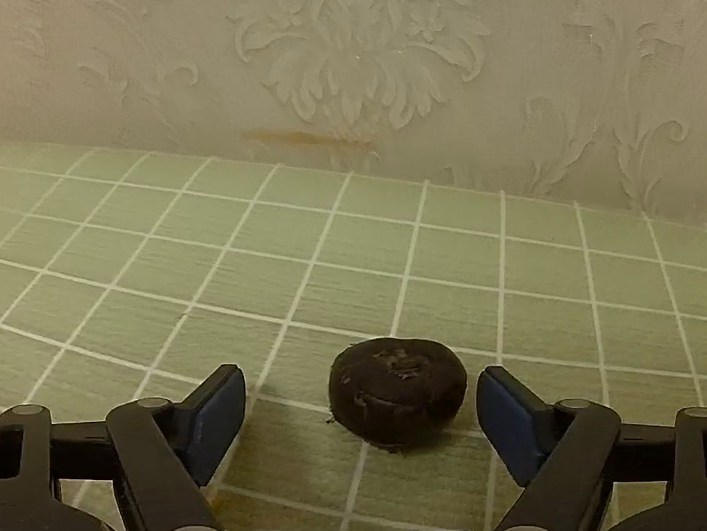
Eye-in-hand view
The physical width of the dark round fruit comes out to 3.8cm.
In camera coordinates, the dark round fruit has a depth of 14.7cm.
